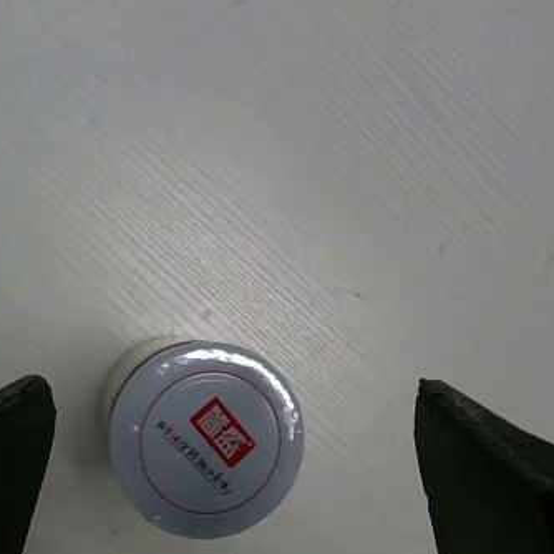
Question: How far would my fingertips travel in a straight line to get to the silver lid?
Answer: about 5.3cm

Question: the red logo less than 10cm from the end effector fingertips
True or false?
Answer: true

